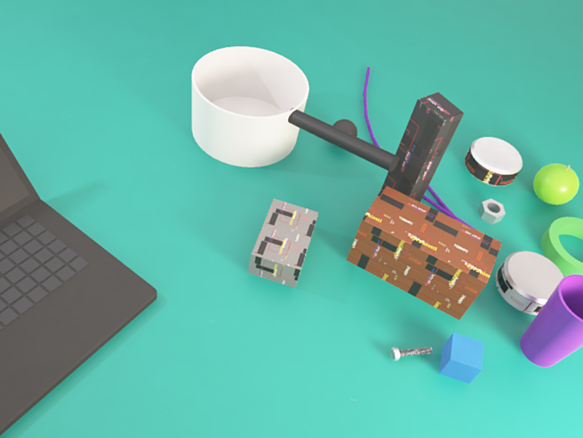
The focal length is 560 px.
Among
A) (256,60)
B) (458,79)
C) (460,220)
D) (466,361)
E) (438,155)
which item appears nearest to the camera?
(466,361)

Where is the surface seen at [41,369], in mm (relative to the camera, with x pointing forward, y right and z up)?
(573, -257, -154)

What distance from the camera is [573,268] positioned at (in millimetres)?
774

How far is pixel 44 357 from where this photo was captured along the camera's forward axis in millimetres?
582

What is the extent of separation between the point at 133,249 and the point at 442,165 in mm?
502

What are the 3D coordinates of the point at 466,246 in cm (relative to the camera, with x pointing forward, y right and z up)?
(67.9, 21.3, -3.3)

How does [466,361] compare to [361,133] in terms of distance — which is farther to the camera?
[361,133]

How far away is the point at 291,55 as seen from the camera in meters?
1.04

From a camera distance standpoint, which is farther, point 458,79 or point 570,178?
point 458,79

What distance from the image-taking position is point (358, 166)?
869mm

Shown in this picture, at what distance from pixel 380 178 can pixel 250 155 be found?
204 mm

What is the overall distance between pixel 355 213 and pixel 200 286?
253mm

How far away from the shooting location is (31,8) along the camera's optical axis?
100.5 cm

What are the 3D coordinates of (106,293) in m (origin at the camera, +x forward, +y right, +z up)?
(0.642, -0.212, -0.086)

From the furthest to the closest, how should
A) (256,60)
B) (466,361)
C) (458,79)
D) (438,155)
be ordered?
(458,79) → (256,60) → (438,155) → (466,361)

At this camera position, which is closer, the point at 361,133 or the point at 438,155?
the point at 438,155

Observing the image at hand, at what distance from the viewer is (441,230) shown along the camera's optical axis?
2.264ft

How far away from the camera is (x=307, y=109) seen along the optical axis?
0.94m

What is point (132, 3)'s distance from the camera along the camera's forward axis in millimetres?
1068

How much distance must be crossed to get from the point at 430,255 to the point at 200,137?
14.93 inches

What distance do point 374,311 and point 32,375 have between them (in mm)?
392

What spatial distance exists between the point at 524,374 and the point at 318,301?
0.862 ft

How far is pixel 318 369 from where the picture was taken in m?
0.64
